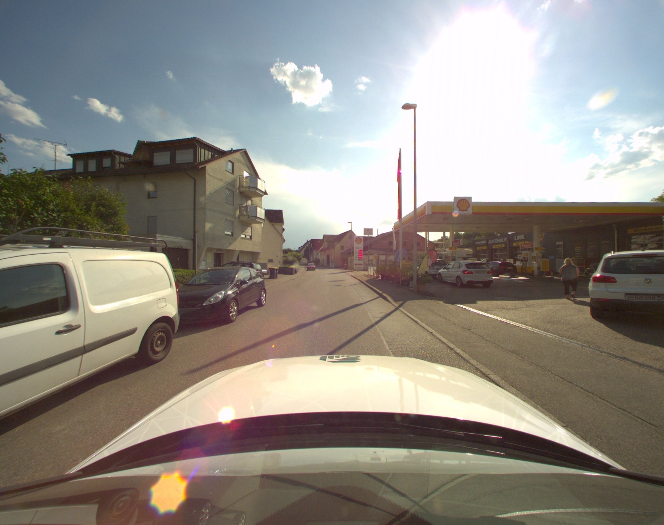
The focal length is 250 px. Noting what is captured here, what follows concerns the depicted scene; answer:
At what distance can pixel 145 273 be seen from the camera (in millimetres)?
3826

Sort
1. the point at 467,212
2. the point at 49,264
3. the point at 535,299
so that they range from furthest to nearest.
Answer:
1. the point at 467,212
2. the point at 535,299
3. the point at 49,264

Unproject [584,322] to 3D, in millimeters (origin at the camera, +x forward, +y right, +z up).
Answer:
(5799, 5795, -1418)

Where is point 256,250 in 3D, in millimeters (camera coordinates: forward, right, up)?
(26986, -8675, 1186)

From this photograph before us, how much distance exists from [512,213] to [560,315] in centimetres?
1270

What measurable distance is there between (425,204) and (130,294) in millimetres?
16934

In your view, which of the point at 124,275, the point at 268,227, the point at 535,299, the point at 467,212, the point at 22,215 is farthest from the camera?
the point at 268,227

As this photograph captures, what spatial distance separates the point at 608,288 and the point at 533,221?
1818 centimetres

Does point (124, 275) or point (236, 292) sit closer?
point (124, 275)

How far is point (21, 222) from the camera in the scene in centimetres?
529

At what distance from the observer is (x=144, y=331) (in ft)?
11.9

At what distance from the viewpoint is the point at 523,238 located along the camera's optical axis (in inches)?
1170

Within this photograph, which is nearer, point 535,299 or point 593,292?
point 593,292

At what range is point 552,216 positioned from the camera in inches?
727

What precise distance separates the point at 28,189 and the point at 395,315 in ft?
30.0

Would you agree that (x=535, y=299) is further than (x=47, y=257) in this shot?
Yes

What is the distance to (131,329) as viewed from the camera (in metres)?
3.39

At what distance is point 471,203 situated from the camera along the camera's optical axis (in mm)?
16602

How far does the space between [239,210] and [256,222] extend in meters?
2.07

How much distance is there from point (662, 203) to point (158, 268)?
26694 millimetres

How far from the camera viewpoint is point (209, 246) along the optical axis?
65.0 feet

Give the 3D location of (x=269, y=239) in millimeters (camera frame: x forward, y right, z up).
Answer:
(38612, -10469, 3353)

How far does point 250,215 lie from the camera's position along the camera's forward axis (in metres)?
23.4
